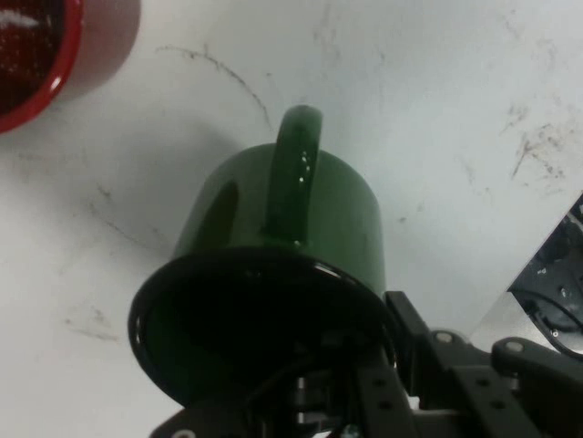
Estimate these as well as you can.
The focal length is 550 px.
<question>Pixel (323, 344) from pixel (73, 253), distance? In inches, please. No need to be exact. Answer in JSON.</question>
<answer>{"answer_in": 9}</answer>
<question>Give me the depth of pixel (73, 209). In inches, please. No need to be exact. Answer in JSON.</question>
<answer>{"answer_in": 12}</answer>
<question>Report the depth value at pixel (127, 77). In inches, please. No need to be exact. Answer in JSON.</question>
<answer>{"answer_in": 11}</answer>
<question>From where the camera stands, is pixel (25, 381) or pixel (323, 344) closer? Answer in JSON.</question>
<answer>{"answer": "pixel (323, 344)"}</answer>
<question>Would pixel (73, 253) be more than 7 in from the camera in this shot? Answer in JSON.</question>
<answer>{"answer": true}</answer>
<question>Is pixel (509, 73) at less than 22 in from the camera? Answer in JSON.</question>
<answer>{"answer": true}</answer>
